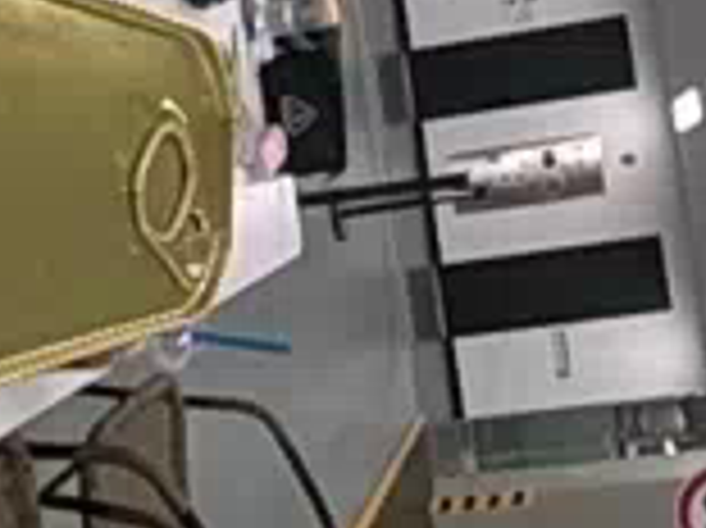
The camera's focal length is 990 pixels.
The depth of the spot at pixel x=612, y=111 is 28.6 ft.
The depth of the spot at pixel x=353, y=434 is 19.8 ft.
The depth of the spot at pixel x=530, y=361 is 30.7 ft.
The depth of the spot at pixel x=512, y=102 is 29.0 ft.
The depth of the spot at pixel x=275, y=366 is 15.8 ft.
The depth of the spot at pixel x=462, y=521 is 22.7 ft.
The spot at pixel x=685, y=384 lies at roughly 30.0 ft from the camera.
